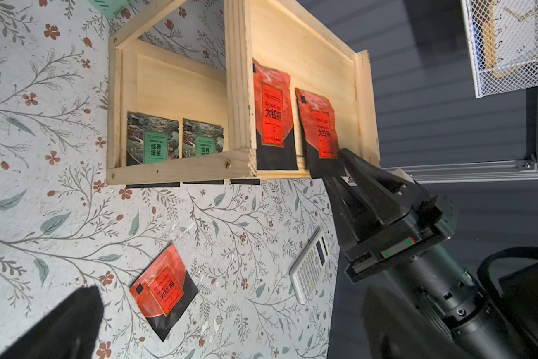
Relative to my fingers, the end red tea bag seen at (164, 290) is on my left.
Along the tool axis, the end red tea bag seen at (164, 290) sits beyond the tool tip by 0.192 meters.
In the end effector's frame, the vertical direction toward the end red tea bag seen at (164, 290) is down.
